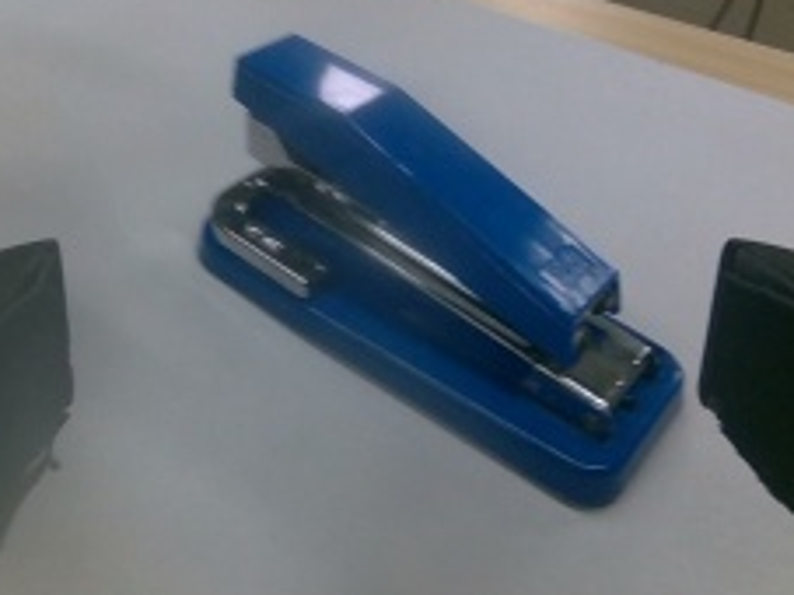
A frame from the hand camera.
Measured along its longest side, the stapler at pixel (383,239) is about 12.6 centimetres.
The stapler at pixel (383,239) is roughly 5.8 centimetres across.
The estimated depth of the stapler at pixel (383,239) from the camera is 19.4 centimetres.
